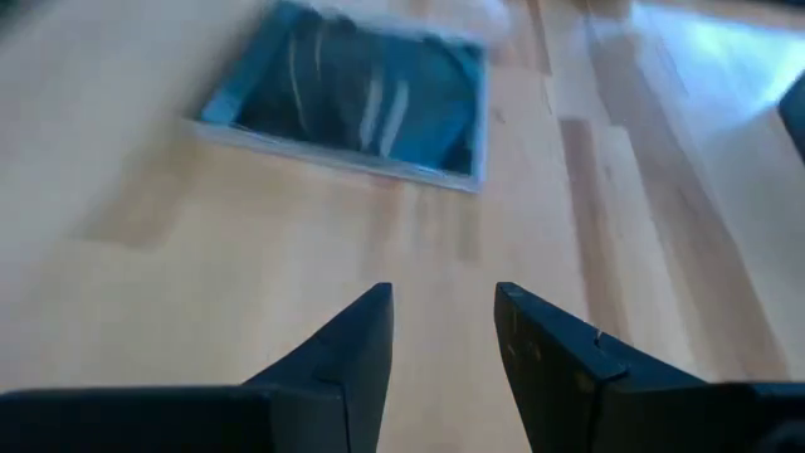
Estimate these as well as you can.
Input: what's the forward distance to the dark case @ (359, 113) from the fingertips along the gripper's axis
[1] 0.074 m [2] 0.131 m
Output: [2] 0.131 m
Input: Determine whether the dark case @ (359, 113) is positioned to the right of the gripper in the frame.
[1] No [2] Yes
Output: [1] No
Input: Estimate the vertical offset, in the gripper's own frame, from the end-effector axis to the dark case @ (359, 113).
[1] 0.036 m down [2] 0.036 m up
Output: [2] 0.036 m up
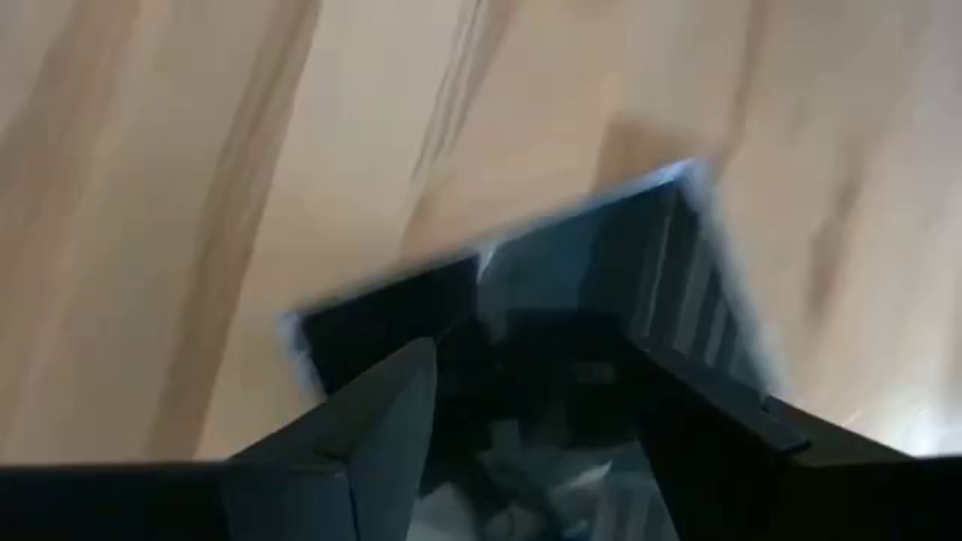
Input: what's the forward distance to the black jewel case @ (603, 286) from the fingertips along the gripper's axis
[1] 0.069 m [2] 0.122 m [3] 0.022 m [4] 0.039 m
Output: [4] 0.039 m
Input: Determine whether the black jewel case @ (603, 286) is positioned to the right of the gripper in the frame.
[1] Yes [2] No
Output: [1] Yes
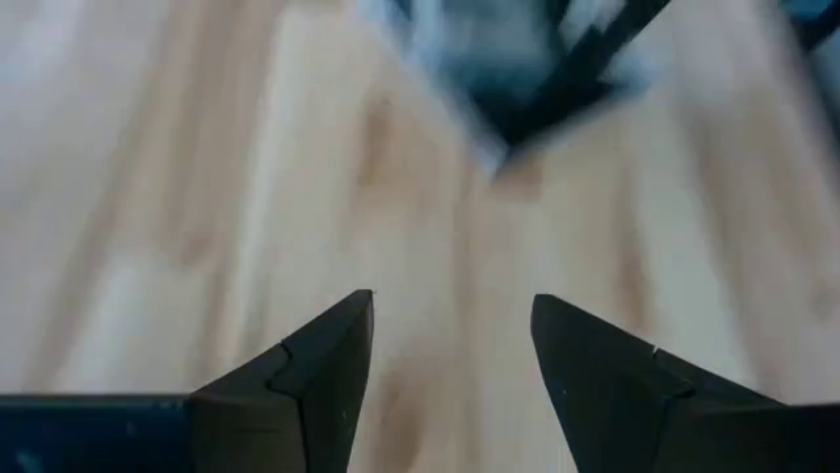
Input: what's the forward distance to the blurred dark case @ (511, 66) from the fingertips along the gripper's axis
[1] 0.148 m [2] 0.059 m [3] 0.094 m [4] 0.234 m
Output: [1] 0.148 m
Input: Determine whether the blurred dark case @ (511, 66) is positioned to the right of the gripper in the frame.
[1] No [2] Yes
Output: [2] Yes
